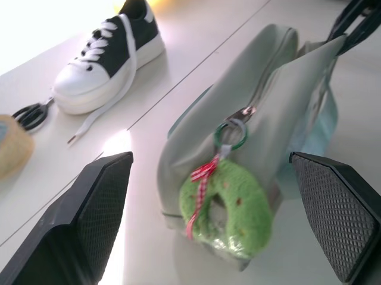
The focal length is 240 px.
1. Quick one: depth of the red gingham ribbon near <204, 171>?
146 millimetres
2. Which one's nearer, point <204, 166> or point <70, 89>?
Point <204, 166>
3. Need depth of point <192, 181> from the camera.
153 millimetres
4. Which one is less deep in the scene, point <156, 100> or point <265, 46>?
Point <265, 46>
